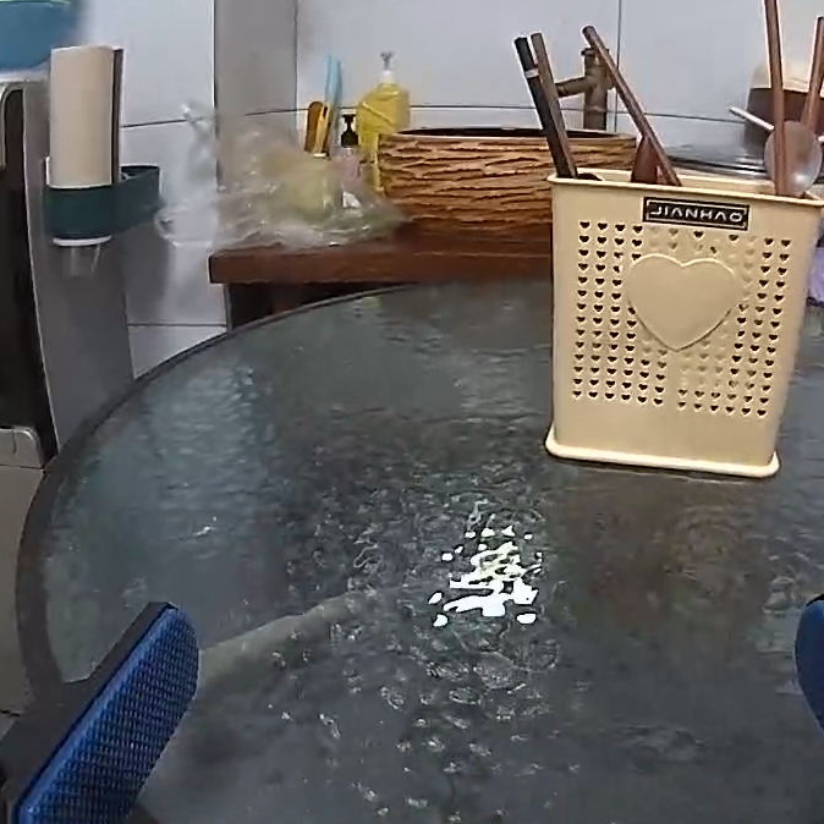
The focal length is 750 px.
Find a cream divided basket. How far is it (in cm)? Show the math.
Position in the image: (680, 290)
Opposite edges: (554, 310), (800, 332)
Apparent span = √((800 - 554)² + (332 - 310)²) = 247 px
Actual span ≈ 13.0 cm
Depth = focal length × actual span / apparent span = 750 × 13.0 / 247 = 39.5 cm
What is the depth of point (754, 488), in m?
0.39
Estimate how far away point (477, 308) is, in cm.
70.9
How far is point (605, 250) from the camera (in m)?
0.37
